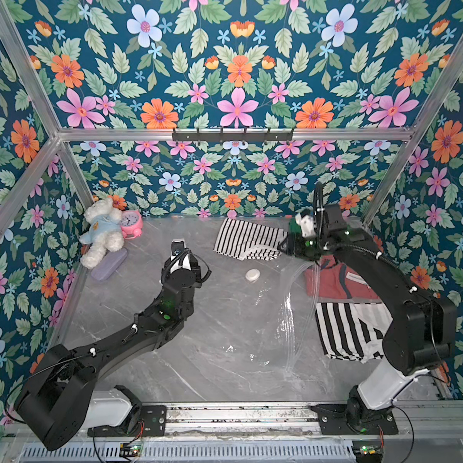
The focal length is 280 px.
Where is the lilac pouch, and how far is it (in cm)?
(112, 259), 105.2 cm
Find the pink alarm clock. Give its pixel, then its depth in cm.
(131, 220), 118.6 cm
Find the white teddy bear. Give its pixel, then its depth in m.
(104, 232), 1.078 m
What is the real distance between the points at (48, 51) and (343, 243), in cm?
92.2
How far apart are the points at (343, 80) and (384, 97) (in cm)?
15.0
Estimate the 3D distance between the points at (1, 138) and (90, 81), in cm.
29.3
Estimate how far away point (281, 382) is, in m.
0.817
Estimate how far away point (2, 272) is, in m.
0.750
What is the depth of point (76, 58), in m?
0.784
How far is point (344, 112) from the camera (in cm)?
90.8
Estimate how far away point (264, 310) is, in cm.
96.2
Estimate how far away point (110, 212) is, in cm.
108.9
